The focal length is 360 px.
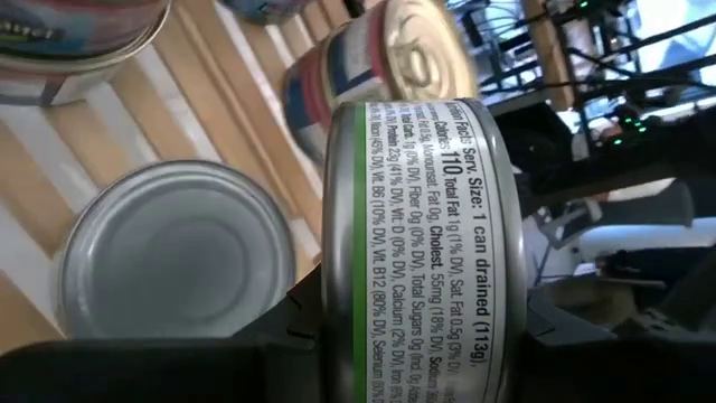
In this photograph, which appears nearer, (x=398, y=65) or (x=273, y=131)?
(x=398, y=65)

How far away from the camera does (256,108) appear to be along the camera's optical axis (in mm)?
206

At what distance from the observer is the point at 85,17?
4.01 inches

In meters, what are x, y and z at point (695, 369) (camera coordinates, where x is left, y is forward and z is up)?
(-0.033, 0.035, -0.016)

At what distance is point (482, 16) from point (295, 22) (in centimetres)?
246.4

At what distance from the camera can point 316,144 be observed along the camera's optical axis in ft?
0.700

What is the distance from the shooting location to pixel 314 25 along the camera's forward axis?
24.7 centimetres

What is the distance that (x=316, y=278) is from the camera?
0.083 meters

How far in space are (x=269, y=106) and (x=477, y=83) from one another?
0.124m

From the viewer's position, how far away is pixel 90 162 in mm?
146

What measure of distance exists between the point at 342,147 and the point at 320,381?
4.2 cm

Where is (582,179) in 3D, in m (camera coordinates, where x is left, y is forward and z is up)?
(-0.270, 0.438, 0.032)

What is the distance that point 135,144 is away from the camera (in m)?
0.160

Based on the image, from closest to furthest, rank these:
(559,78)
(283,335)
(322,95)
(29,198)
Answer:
(283,335)
(29,198)
(322,95)
(559,78)

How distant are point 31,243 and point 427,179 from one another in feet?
0.489

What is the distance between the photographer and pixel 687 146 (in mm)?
376

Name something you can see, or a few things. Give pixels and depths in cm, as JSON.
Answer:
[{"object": "green-labelled can", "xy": [420, 252], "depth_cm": 5.6}]

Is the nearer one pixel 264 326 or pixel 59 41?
pixel 264 326
